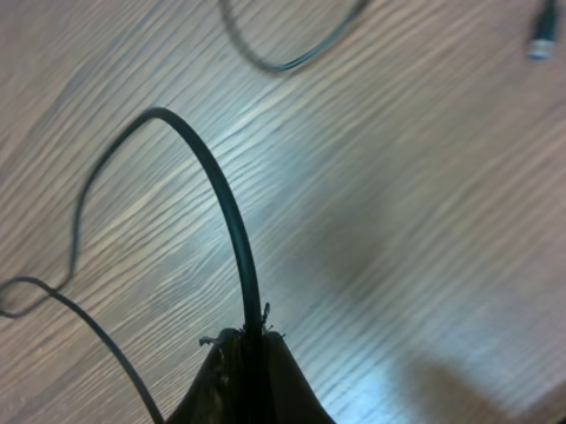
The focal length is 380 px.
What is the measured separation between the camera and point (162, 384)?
326 millimetres

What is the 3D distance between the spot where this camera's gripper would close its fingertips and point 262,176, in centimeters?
23.5

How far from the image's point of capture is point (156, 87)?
0.317 m

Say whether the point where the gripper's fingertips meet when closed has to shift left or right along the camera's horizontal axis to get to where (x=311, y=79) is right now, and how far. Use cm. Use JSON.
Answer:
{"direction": "right", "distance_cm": 3.0}

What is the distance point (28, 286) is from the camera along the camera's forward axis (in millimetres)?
322

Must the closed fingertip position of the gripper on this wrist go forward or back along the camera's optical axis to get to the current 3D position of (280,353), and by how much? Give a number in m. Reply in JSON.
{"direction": "back", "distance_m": 0.017}

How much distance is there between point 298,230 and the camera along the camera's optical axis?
32.2cm

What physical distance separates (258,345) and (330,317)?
0.252 metres

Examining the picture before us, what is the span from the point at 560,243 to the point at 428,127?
143 mm

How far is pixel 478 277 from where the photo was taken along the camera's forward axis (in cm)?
32.5

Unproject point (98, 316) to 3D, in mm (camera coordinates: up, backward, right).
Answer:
(-91, -323, -161)

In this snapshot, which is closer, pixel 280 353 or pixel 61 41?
pixel 280 353

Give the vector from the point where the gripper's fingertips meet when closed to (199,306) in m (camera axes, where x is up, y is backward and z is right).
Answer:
(-0.047, -0.229, -0.065)

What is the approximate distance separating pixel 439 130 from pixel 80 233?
31.5 centimetres

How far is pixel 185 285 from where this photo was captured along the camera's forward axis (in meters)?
0.323

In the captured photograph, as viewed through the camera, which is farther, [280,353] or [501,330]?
[501,330]

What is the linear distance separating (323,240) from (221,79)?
0.160 metres

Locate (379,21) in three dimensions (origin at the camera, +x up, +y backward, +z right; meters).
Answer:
(0.156, -0.317, 0.078)

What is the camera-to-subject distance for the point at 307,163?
0.320 m

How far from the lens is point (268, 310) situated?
324mm

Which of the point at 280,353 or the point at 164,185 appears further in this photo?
the point at 164,185

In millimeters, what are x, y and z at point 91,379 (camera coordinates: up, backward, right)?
(-148, -325, -169)

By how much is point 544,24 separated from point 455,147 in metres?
0.119

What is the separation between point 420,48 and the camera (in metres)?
0.318

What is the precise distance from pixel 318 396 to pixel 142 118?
0.281 m
